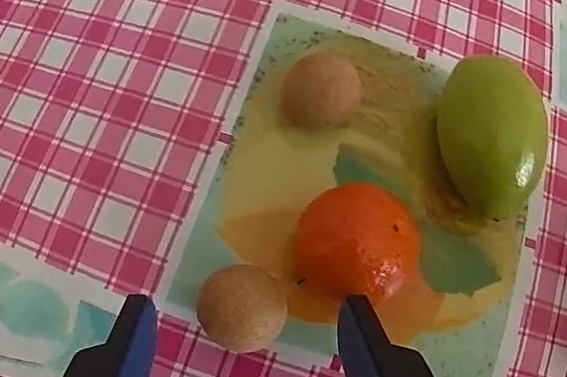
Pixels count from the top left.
If you spun the picture half a turn, which of the orange tomato-like fruit at (355, 242) or the small round tan fruit at (243, 309) would sit higher in the frame? -> The small round tan fruit.
To help someone find the small round tan fruit at (243, 309), should I tell them to look left of the orange tomato-like fruit at (355, 242) in the image? -> Yes.
Which way could the orange tomato-like fruit at (355, 242) slide in the image and risk hitting the small round tan fruit at (243, 309), right or left? -> Left.
